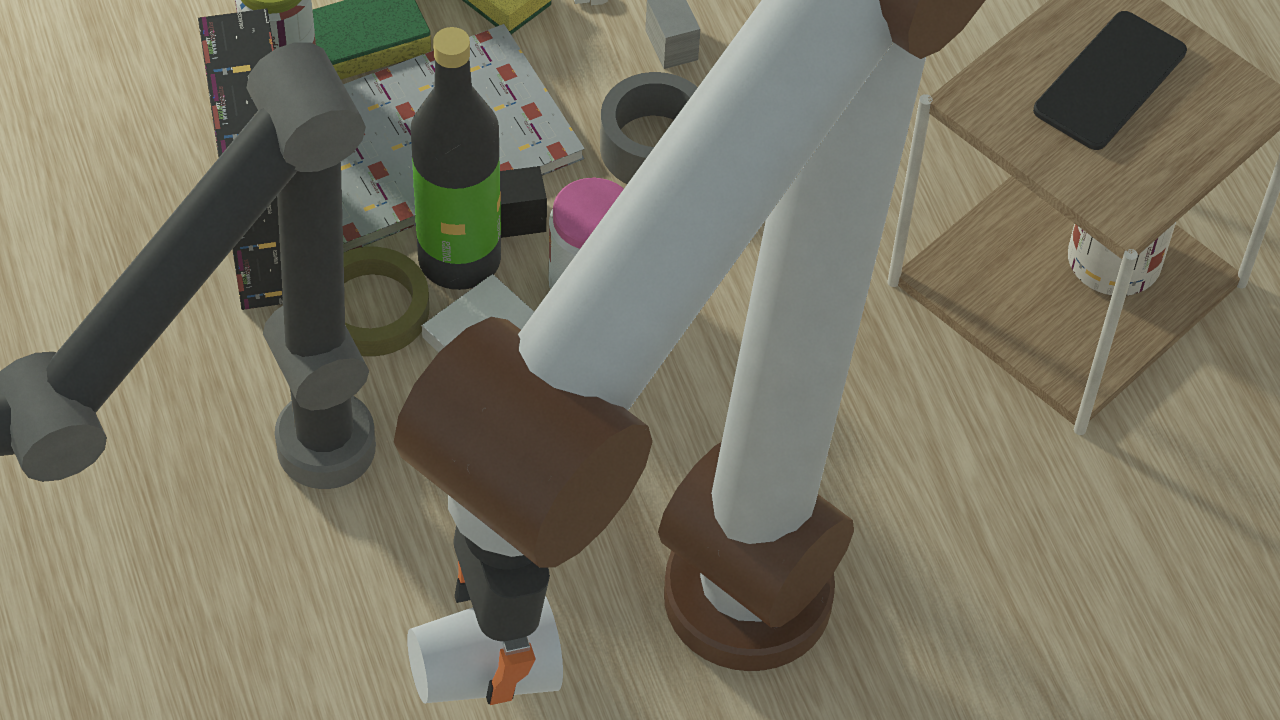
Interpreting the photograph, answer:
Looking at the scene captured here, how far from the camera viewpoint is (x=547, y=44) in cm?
276.8

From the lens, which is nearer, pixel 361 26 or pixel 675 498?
pixel 675 498

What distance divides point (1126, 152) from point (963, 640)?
0.43m

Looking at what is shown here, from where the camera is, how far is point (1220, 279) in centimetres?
261.9

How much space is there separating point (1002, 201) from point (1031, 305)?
0.12 m

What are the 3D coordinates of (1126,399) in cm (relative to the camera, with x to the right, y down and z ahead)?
(43.3, 3.5, 255.8)

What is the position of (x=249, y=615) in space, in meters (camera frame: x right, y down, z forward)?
(-0.327, 0.214, 2.409)

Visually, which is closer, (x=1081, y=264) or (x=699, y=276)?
(x=699, y=276)

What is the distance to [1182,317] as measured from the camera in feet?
8.51

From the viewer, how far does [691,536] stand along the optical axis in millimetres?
2311

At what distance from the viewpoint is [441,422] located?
174.4 cm

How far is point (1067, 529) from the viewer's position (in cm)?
248.0

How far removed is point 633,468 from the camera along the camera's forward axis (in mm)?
1784

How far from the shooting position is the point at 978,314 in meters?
2.59

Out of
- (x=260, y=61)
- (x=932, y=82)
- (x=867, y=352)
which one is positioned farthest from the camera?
(x=932, y=82)

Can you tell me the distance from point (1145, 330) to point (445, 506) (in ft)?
2.13

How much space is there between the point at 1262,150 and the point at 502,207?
0.73m
